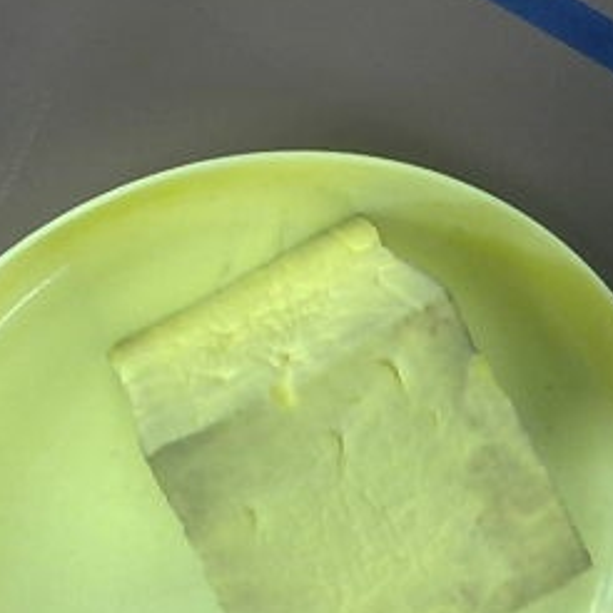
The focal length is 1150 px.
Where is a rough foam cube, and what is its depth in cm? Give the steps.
Position in the image: (355, 509)
Edges: (194, 551), (499, 384)
Apparent span = sqrt((499 - 194)**2 + (551 - 384)**2) = 348 px
Actual span ~ 5.8 cm
Depth = focal length * actual span / apparent span = 1150 * 5.8 / 348 = 19.2 cm
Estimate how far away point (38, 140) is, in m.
0.24
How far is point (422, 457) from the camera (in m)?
0.20
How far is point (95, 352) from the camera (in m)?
0.24
